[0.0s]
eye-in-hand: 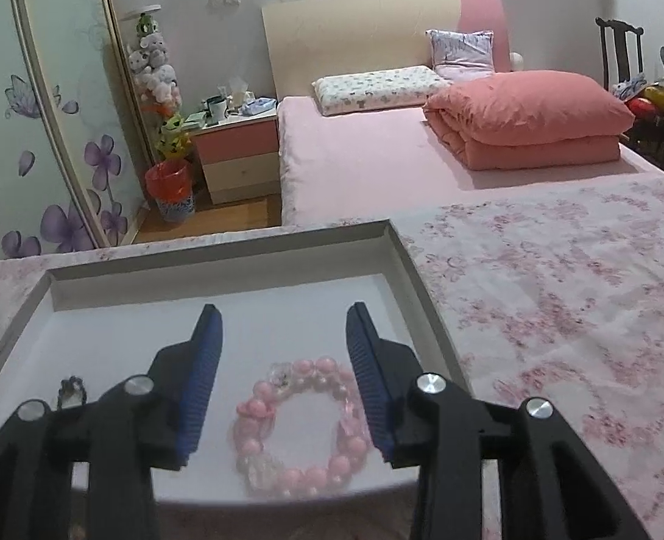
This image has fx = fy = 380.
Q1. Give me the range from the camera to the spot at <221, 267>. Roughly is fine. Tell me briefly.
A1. It's 303 millimetres away.

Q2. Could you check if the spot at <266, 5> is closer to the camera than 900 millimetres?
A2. nope

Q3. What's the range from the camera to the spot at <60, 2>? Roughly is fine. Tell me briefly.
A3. It's about 1039 millimetres away.

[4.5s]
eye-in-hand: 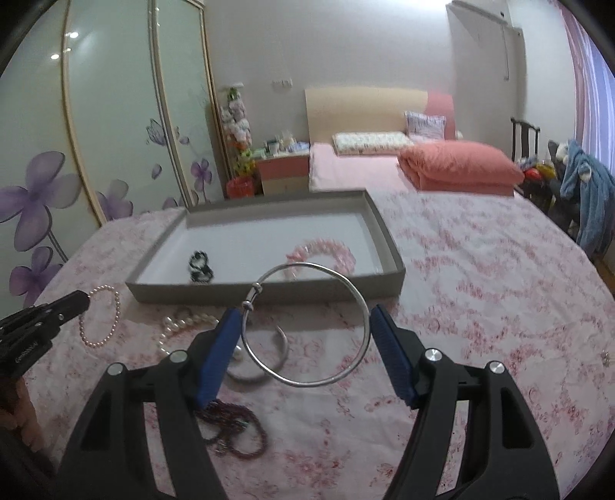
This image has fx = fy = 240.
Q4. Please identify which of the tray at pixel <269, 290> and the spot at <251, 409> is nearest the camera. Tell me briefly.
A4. The nearer one is the spot at <251, 409>.

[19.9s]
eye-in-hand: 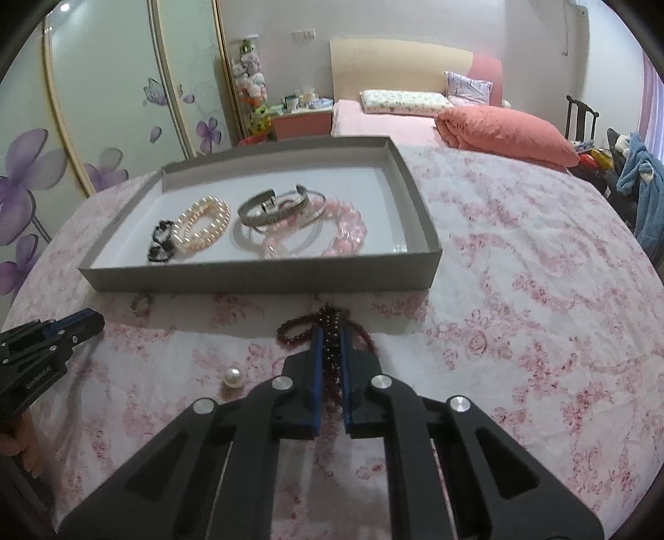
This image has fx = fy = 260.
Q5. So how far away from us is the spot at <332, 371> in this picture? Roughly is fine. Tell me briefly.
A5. The spot at <332, 371> sits about 116 millimetres away.

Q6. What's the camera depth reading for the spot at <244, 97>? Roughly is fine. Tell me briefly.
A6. 1632 millimetres or so.

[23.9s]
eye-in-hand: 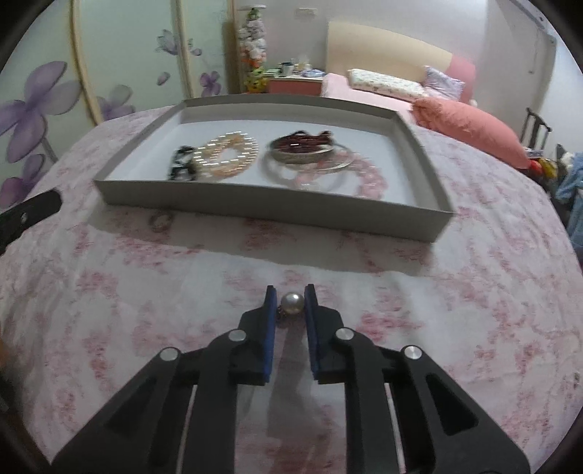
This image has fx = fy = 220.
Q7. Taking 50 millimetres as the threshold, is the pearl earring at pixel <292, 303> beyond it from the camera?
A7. yep

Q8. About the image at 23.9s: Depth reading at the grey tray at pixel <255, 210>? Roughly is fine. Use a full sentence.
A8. The camera is 157 millimetres from the grey tray at pixel <255, 210>.

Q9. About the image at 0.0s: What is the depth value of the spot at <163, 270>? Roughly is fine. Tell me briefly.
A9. Roughly 301 millimetres.

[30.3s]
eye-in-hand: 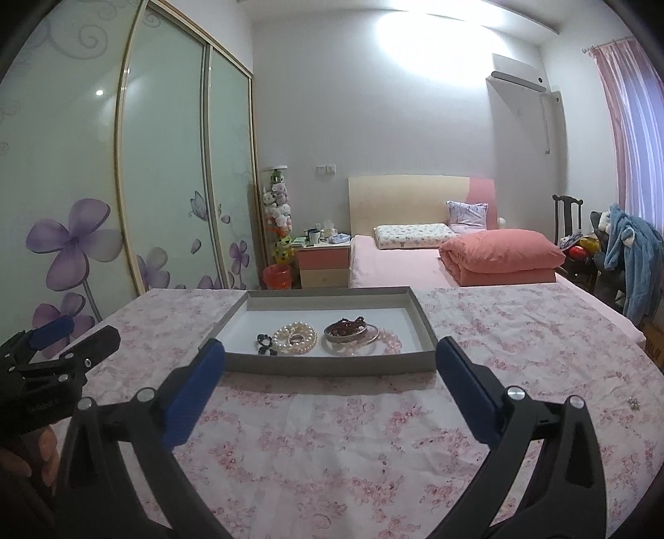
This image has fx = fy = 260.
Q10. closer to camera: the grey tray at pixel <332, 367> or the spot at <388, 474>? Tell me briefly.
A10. The spot at <388, 474> is closest.

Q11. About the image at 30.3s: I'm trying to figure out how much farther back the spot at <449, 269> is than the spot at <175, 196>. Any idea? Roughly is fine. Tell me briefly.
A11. By about 218 millimetres.

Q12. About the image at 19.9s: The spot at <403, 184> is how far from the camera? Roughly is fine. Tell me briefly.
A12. Looks like 221 millimetres.

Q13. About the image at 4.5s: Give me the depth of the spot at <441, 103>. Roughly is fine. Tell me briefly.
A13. Depth: 1700 millimetres.

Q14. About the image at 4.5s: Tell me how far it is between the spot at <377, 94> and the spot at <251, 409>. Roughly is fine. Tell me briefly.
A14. Best guess: 2339 millimetres.

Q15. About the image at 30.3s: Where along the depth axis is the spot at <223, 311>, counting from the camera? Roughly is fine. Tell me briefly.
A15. 498 millimetres.

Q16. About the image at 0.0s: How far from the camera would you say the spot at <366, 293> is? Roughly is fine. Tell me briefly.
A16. Close to 285 millimetres.

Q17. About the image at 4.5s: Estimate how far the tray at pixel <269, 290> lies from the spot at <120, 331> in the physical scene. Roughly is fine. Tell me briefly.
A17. ~203 millimetres

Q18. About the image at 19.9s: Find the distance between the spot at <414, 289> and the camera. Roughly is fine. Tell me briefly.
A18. Somewhere near 163 millimetres.

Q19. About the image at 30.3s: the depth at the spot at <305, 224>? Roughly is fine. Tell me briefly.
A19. It's roughly 2440 millimetres from the lens.

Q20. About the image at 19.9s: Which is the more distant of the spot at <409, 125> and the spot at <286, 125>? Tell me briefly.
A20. The spot at <286, 125> is more distant.

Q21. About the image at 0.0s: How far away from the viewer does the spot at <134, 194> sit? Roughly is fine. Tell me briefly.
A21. Roughly 1893 millimetres.

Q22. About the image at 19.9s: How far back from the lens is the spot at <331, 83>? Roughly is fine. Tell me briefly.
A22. I'd say 1694 millimetres.

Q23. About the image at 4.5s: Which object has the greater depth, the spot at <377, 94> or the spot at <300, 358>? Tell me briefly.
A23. The spot at <377, 94> is deeper.

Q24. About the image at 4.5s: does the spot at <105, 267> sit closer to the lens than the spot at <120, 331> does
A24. nope

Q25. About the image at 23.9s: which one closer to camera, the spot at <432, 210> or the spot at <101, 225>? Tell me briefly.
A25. The spot at <432, 210> is nearer.

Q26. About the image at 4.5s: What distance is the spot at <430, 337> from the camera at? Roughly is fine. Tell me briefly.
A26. About 183 millimetres from the camera.

